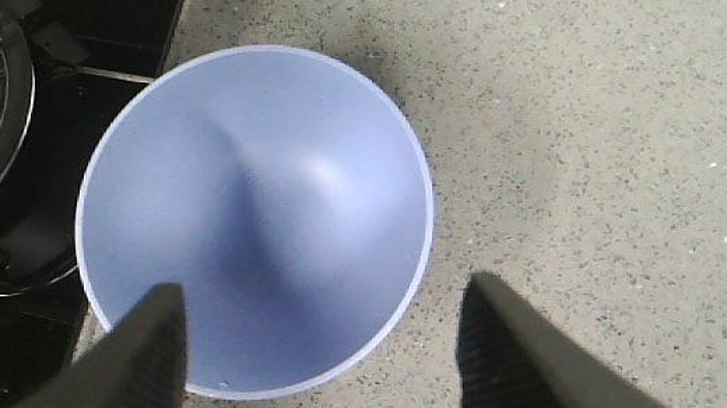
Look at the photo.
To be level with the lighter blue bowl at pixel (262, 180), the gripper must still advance 0.224 m.
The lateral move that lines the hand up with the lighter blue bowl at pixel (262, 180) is 0.032 m left.
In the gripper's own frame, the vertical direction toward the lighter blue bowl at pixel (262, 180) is down.
